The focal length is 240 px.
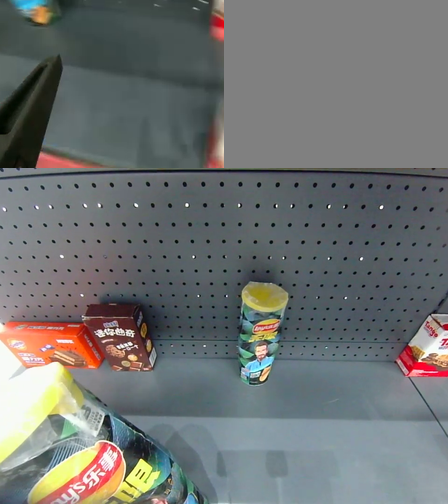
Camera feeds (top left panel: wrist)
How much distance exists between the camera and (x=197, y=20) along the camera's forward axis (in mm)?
417

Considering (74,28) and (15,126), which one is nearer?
(15,126)

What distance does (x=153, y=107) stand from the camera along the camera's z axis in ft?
1.113

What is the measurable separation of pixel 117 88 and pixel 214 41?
0.183 meters

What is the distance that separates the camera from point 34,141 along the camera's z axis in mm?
94

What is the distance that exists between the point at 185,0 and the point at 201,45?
0.097 metres

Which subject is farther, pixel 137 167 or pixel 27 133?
pixel 137 167

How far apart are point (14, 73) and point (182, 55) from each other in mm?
281

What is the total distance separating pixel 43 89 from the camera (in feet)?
0.329

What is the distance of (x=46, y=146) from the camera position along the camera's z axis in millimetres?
339

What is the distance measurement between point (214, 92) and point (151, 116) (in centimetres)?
9.9

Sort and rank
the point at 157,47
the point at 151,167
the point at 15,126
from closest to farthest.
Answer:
the point at 15,126 < the point at 151,167 < the point at 157,47

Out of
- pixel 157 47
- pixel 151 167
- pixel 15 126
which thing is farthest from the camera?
pixel 157 47

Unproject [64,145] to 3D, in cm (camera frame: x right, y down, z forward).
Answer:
(-6.3, 8.2, 33.5)

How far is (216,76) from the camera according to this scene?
0.349 meters

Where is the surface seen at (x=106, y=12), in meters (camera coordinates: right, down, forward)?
(-0.010, -0.141, 0.467)

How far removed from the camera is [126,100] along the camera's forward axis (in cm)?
35.3

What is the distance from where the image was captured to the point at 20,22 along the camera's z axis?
49.2 cm

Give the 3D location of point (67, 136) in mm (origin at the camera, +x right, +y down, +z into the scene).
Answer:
(-61, 73, 341)

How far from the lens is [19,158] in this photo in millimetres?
82

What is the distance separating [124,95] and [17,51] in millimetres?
221

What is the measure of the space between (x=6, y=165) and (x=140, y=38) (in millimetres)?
367
